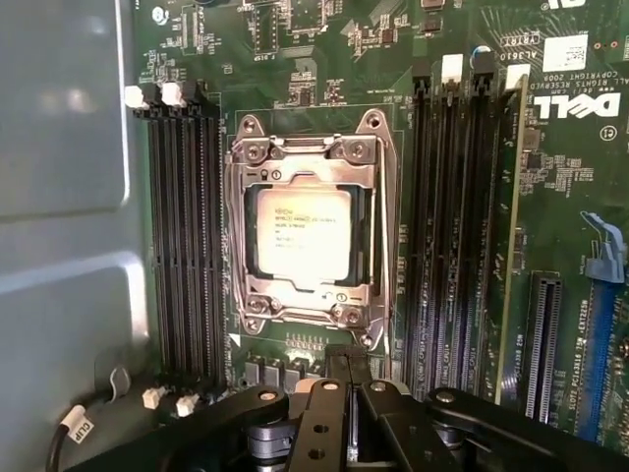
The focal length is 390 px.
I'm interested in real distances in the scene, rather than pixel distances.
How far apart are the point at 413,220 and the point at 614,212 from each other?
0.070m

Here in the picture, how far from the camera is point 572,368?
148 mm

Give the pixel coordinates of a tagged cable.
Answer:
[74,428]

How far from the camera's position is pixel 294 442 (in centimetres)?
8.6

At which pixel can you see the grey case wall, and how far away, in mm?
(59, 197), 159 mm

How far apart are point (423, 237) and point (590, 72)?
0.081 meters

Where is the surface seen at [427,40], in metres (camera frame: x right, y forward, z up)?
(0.043, 0.148, 0.077)

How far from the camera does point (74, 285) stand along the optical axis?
171 mm

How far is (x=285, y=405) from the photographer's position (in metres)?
0.110

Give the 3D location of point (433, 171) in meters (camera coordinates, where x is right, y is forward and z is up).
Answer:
(0.046, 0.151, 0.027)

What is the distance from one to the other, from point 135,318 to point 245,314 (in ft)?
0.214

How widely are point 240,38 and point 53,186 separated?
10.0 centimetres

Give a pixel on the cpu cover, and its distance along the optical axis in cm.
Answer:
(238, 236), 18.0 cm

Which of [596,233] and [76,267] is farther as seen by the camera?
[76,267]

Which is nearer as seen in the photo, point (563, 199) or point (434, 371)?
point (563, 199)

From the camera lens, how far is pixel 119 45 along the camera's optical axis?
0.182 m

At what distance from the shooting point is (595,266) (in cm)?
13.6

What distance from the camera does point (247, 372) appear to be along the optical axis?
0.187 m

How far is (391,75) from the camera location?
0.153 metres

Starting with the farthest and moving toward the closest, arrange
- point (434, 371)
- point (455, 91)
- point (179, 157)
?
point (179, 157)
point (434, 371)
point (455, 91)
